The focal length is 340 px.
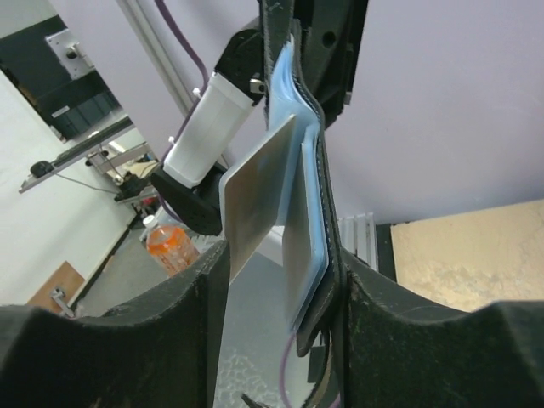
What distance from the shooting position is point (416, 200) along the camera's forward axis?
0.773 metres

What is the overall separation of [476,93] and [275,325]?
585mm

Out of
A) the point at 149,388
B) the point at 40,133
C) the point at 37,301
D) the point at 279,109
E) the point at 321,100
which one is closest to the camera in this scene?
the point at 149,388

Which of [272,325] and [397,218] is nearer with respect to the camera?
[272,325]

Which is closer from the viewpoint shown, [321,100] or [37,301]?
[321,100]

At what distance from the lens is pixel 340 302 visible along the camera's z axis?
0.105 metres

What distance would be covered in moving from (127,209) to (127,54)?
8.758 feet

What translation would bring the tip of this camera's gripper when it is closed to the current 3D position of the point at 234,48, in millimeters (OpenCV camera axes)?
(-39, -166, 160)

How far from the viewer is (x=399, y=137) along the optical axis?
0.684m

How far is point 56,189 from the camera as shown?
262.7cm

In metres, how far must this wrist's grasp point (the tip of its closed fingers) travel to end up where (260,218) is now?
0.017

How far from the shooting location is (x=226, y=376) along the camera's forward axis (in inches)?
25.20

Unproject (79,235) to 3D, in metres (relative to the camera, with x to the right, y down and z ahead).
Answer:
(-1.627, 0.225, 2.717)

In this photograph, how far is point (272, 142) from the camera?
14.3 cm

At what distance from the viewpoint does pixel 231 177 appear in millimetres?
131

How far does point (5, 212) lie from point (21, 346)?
9.523 ft

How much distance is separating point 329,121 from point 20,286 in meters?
2.741

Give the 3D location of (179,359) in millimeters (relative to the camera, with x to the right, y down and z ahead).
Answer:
(-22, 34, 74)

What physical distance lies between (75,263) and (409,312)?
10.083 ft

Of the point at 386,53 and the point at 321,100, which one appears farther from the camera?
the point at 386,53

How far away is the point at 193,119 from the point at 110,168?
88.7 centimetres

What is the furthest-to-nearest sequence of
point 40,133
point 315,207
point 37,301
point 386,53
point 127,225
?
1. point 127,225
2. point 40,133
3. point 37,301
4. point 386,53
5. point 315,207

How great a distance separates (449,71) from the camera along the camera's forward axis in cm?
58.8

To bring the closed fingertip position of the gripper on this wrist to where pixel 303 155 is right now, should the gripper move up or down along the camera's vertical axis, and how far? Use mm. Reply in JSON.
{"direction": "up", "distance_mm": 38}

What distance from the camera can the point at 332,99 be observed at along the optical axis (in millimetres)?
241

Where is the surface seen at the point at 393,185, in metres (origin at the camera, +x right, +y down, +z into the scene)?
(0.267, -0.052, 0.764)

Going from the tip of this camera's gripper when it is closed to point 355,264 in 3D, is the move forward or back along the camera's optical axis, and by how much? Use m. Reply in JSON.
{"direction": "back", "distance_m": 0.042}
